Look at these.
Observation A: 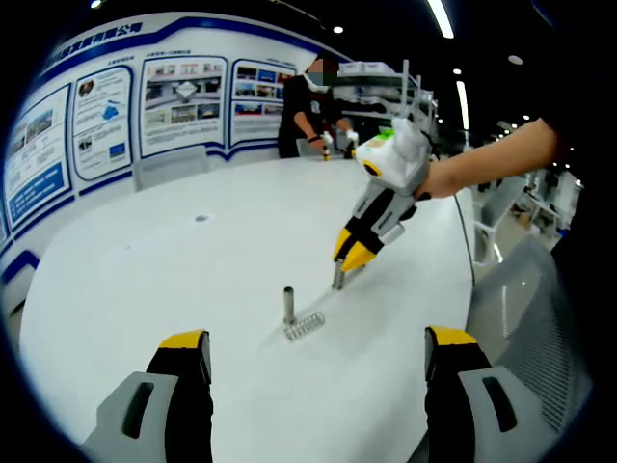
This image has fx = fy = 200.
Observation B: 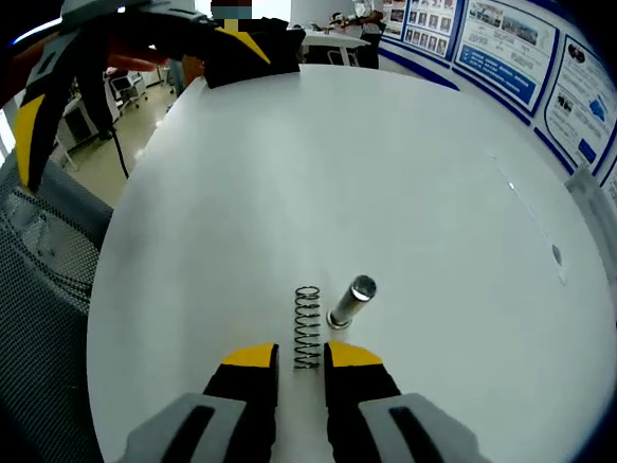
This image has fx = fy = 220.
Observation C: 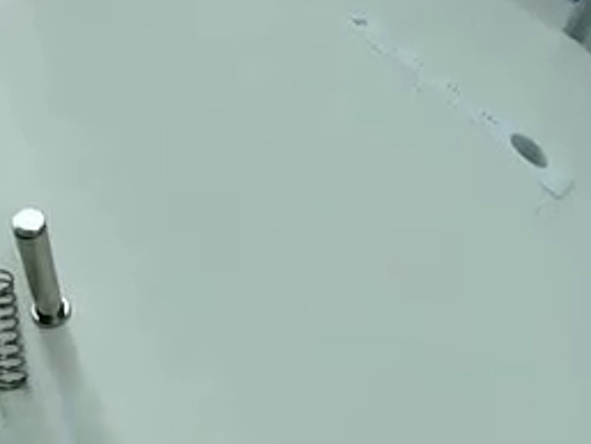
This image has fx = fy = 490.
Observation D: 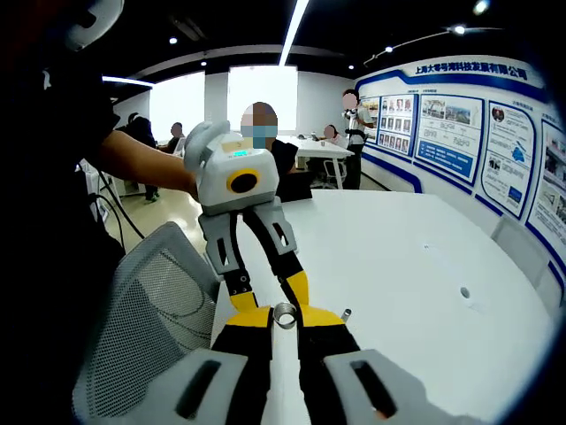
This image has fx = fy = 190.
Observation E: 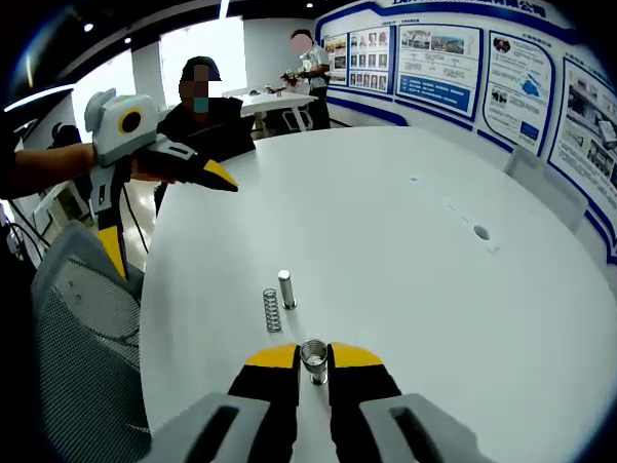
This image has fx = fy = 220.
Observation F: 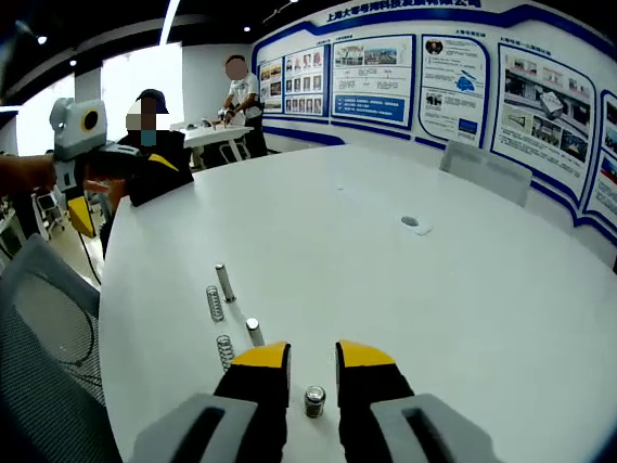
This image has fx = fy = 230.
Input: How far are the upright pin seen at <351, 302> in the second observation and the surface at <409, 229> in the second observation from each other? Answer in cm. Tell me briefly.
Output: About 11.8 cm apart.
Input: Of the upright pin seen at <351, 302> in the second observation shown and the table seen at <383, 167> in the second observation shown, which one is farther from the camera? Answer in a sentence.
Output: The more distant is the table.
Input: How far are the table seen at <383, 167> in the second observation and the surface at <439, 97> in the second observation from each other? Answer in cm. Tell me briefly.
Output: Around 48.3 cm.
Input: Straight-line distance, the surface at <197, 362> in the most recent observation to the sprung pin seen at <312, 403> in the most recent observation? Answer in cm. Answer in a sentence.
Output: I'd say 14.1 cm.
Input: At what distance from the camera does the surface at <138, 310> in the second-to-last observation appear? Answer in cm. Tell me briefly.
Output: Looks like 24.3 cm.
